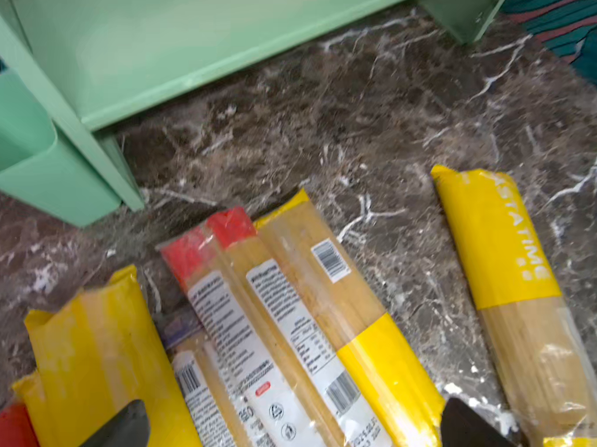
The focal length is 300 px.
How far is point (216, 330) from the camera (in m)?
0.242
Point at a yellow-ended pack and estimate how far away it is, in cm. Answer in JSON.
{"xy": [546, 374], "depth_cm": 25.5}
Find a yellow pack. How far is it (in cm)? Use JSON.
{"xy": [102, 363], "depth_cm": 22.2}
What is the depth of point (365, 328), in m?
0.261
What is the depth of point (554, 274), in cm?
31.9
